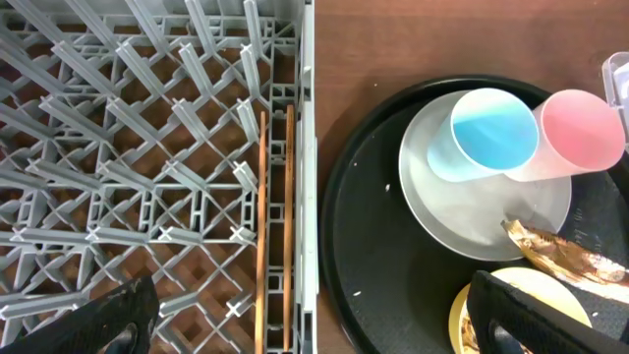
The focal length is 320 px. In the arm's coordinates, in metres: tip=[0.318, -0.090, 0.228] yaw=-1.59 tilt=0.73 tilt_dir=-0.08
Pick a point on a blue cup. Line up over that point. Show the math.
Blue cup: pixel (486, 141)
Where the gripper would land: (303, 277)
Error right in the picture ~ 0.174 m
Error up in the picture ~ 0.124 m
Picture right, in the arm's axes = (cos(yaw), sin(yaw)) = (cos(-1.59), sin(-1.59)) = (-0.019, -1.000)
Picture up, in the arm's axes = (-sin(yaw), cos(yaw)) = (1.000, -0.019)
Move = error right * picture right + error up * picture up = 0.174 * (-0.019, -1.000) + 0.124 * (1.000, -0.019) = (0.121, -0.176) m
New position = tip + move = (0.318, -0.090) + (0.121, -0.176) = (0.439, -0.266) m
Length of the move = sqrt(0.121**2 + (-0.176)**2) = 0.214 m
Lined up to begin with (within 0.02 m)? 0.214 >= 0.02, so no
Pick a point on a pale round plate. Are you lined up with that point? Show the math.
Pale round plate: pixel (459, 210)
Where the gripper would land: (303, 277)
Error right in the picture ~ 0.168 m
Error up in the picture ~ 0.066 m
Picture right, in the arm's axes = (cos(yaw), sin(yaw)) = (cos(-1.59), sin(-1.59)) = (-0.019, -1.000)
Picture up, in the arm's axes = (-sin(yaw), cos(yaw)) = (1.000, -0.019)
Move = error right * picture right + error up * picture up = 0.168 * (-0.019, -1.000) + 0.066 * (1.000, -0.019) = (0.063, -0.169) m
New position = tip + move = (0.318, -0.090) + (0.063, -0.169) = (0.381, -0.259) m
Length of the move = sqrt(0.063**2 + (-0.169)**2) = 0.180 m
Lined up (within 0.02 m)? 0.180 >= 0.02, so no
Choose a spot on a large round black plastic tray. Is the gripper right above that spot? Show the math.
Large round black plastic tray: pixel (396, 276)
Where the gripper would land: (303, 277)
Error right in the picture ~ 0.096 m
Error up in the picture ~ -0.002 m
Picture right, in the arm's axes = (cos(yaw), sin(yaw)) = (cos(-1.59), sin(-1.59)) = (-0.019, -1.000)
Picture up, in the arm's axes = (-sin(yaw), cos(yaw)) = (1.000, -0.019)
Move = error right * picture right + error up * picture up = 0.096 * (-0.019, -1.000) + (-0.002) * (1.000, -0.019) = (-0.004, -0.096) m
New position = tip + move = (0.318, -0.090) + (-0.004, -0.096) = (0.314, -0.186) m
Length of the move = sqrt((-0.004)**2 + (-0.096)**2) = 0.096 m
Lined up (within 0.02 m)? 0.096 >= 0.02, so no
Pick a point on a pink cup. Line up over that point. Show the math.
Pink cup: pixel (582, 132)
Where the gripper would land: (303, 277)
Error right in the picture ~ 0.246 m
Error up in the picture ~ 0.123 m
Picture right, in the arm's axes = (cos(yaw), sin(yaw)) = (cos(-1.59), sin(-1.59)) = (-0.019, -1.000)
Picture up, in the arm's axes = (-sin(yaw), cos(yaw)) = (1.000, -0.019)
Move = error right * picture right + error up * picture up = 0.246 * (-0.019, -1.000) + 0.123 * (1.000, -0.019) = (0.118, -0.248) m
New position = tip + move = (0.318, -0.090) + (0.118, -0.248) = (0.436, -0.338) m
Length of the move = sqrt(0.118**2 + (-0.248)**2) = 0.275 m
Lined up to begin with (within 0.02 m)? 0.275 >= 0.02, so no
